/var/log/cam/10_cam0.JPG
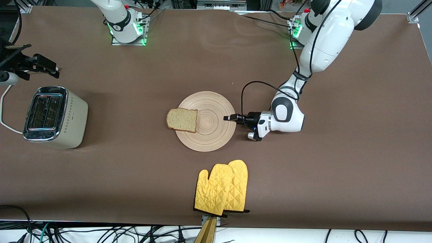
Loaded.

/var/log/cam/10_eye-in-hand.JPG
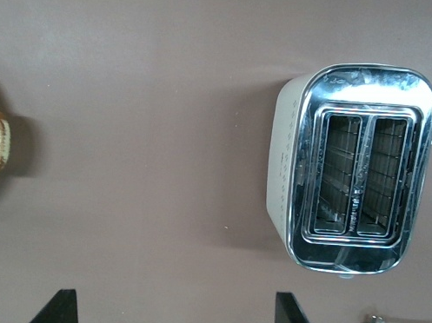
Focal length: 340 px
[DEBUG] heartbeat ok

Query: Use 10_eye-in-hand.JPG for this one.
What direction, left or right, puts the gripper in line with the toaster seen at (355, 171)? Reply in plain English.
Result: I'm going with right.
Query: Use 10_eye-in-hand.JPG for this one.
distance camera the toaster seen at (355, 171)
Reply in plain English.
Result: Looks like 39.0 centimeters.
